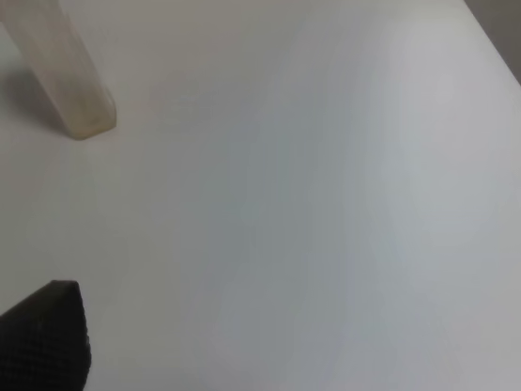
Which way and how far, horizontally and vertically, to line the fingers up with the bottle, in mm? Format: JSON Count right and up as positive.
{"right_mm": -188, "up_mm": 26}
